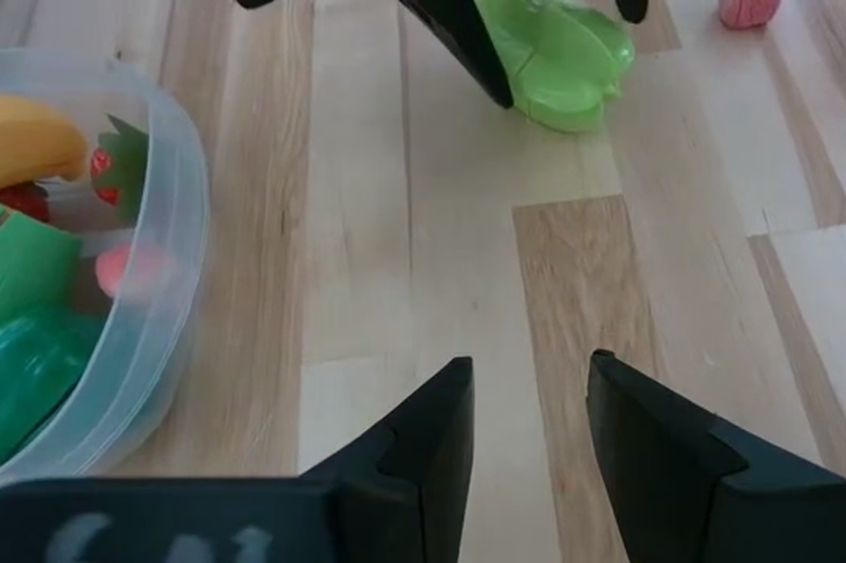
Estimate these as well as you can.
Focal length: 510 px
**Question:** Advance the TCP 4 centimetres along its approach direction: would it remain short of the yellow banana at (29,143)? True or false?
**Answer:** true

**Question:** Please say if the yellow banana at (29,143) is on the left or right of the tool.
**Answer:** Left, I think.

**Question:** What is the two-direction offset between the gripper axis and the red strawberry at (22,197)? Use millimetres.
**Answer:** Go 185 millimetres left and 22 millimetres up.

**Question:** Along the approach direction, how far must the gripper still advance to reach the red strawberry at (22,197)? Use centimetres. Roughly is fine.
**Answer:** 10 centimetres along the approach axis.

